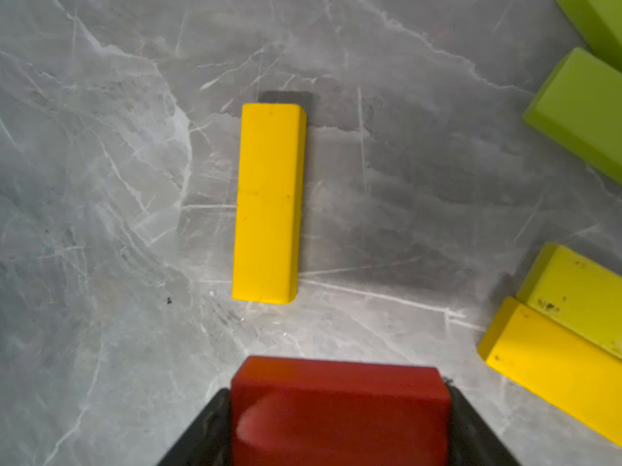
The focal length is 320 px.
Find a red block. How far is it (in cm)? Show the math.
Pixel: (340, 426)
Endpoints: (232, 420), (446, 434)
Apparent span = √((446 - 232)² + (434 - 420)²) = 214 px
Real span ≈ 5.5 cm
Depth = focal length × real span / apparent span = 320 × 5.5 / 214 = 8.2 cm
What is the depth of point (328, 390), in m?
0.081
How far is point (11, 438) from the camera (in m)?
0.192
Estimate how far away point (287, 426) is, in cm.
8.2
